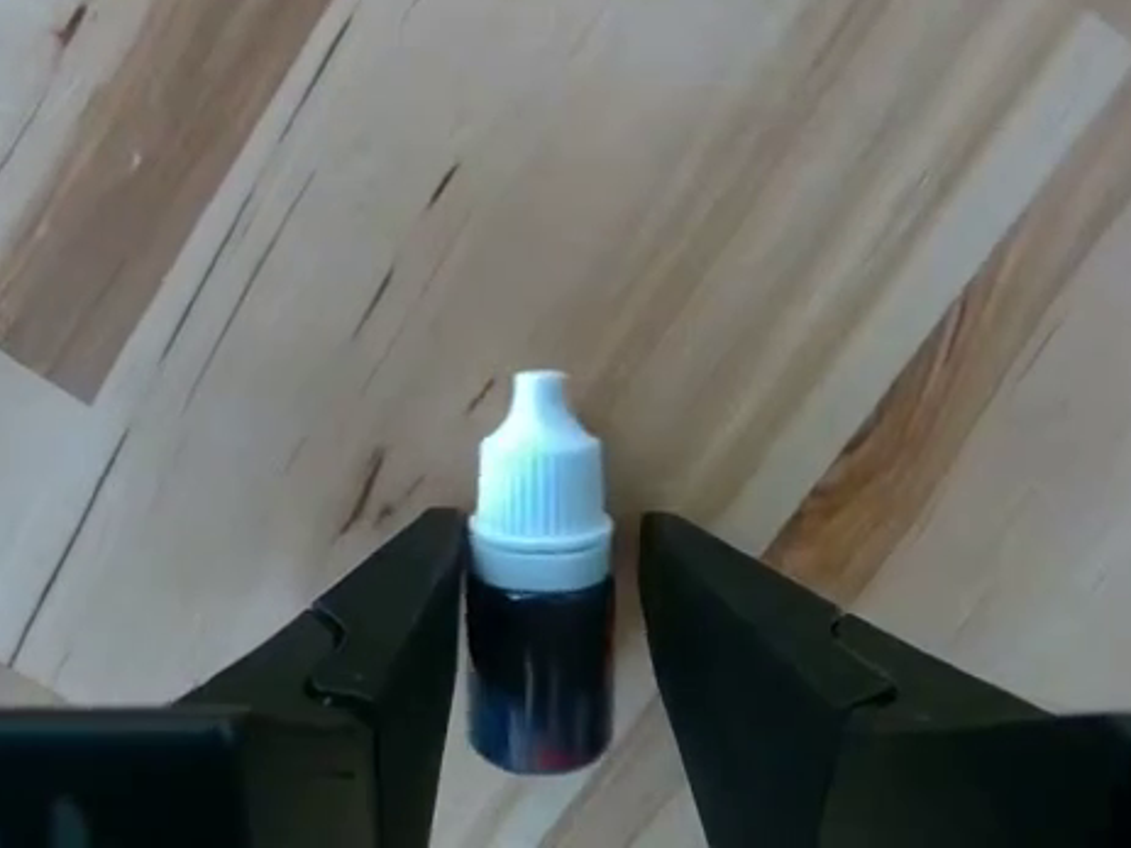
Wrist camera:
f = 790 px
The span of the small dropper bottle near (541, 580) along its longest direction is 4.7 centimeters.
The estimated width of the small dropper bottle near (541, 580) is 1.6 centimeters.
